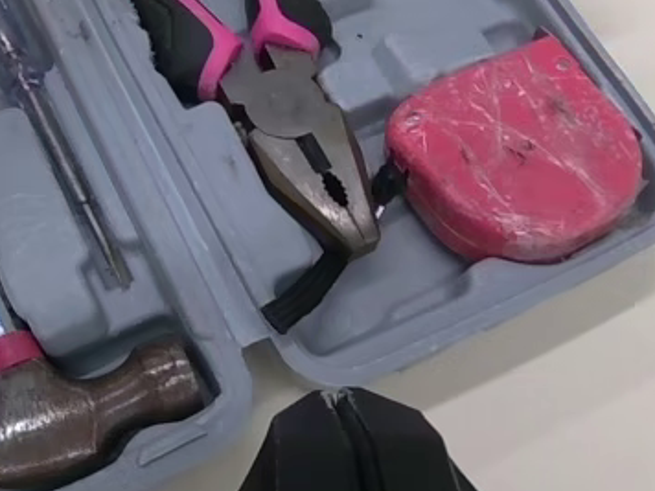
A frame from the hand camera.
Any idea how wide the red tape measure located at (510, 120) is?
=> approximately 5.7 cm
